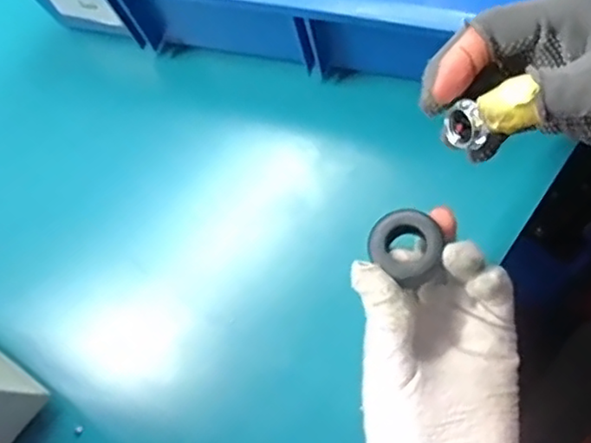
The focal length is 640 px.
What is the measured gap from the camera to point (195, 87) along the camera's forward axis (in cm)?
53.1

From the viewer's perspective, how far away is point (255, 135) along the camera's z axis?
1.778 feet

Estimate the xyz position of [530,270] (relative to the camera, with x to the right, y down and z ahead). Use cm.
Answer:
(33.2, 6.9, 86.2)

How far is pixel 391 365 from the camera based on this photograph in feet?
1.02

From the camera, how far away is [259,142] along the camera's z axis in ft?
1.78

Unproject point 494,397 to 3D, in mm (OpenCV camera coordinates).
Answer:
(102, 89, 320)

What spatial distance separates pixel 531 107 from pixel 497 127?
19 millimetres

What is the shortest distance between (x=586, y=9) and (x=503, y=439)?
217mm

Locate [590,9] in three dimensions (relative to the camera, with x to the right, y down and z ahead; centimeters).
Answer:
(14.6, -10.6, 28.8)

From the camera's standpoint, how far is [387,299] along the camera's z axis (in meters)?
0.32

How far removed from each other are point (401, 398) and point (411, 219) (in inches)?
3.38

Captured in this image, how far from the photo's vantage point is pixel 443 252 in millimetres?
315

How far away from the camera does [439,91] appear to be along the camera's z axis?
30.9cm

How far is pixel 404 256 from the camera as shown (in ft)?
1.06

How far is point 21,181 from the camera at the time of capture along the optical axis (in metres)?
0.53
